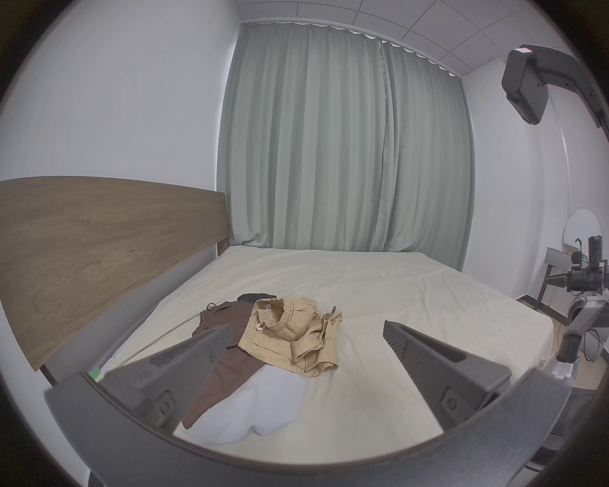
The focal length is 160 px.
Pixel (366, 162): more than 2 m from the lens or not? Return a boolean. false
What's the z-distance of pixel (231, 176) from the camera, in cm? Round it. 124 cm
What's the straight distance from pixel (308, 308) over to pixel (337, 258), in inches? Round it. 35 in
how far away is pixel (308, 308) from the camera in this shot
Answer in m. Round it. 0.44 m
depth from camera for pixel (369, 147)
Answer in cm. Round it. 133 cm
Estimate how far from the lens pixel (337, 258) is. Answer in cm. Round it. 129 cm
